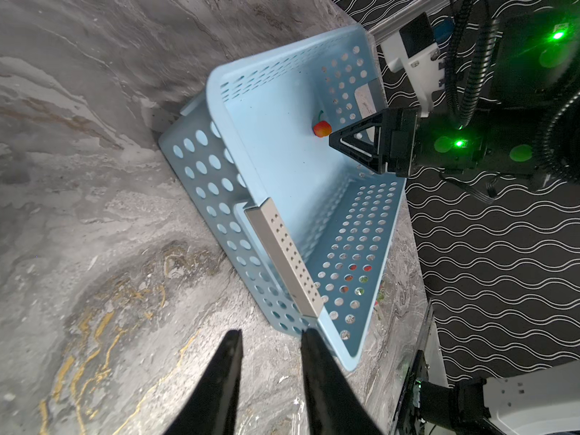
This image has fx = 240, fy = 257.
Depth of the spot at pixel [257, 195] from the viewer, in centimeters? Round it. about 13 centimeters
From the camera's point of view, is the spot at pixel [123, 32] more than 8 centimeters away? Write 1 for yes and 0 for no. 1
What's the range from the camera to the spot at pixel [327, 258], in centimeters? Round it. about 29 centimeters
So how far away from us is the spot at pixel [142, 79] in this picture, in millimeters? about 162 millimeters
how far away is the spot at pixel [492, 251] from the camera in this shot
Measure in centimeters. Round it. about 66 centimeters
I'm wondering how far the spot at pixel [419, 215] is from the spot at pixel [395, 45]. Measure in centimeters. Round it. about 57 centimeters
